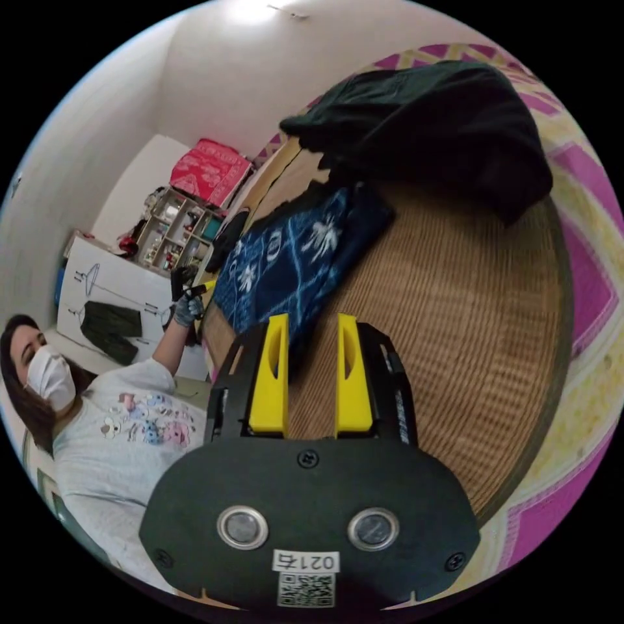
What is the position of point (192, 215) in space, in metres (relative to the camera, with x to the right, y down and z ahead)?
(-1.997, -1.655, 2.371)

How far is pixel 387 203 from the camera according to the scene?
24.0 cm

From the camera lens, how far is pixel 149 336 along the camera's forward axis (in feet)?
6.73

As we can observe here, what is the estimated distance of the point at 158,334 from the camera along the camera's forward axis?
2.14 metres

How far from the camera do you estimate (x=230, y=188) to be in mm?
2271

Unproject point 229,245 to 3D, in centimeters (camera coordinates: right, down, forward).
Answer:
(-43.5, -36.5, 85.2)

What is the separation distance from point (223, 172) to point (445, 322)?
3337mm

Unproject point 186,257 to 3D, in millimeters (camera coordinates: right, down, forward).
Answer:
(-2111, -974, 2518)

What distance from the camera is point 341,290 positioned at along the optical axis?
0.26 m

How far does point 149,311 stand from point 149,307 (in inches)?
2.33

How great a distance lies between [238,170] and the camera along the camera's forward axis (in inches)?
86.56

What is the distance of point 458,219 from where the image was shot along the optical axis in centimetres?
15.6

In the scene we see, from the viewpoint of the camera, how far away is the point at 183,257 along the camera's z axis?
8.178 ft

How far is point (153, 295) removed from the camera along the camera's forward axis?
196.0 cm
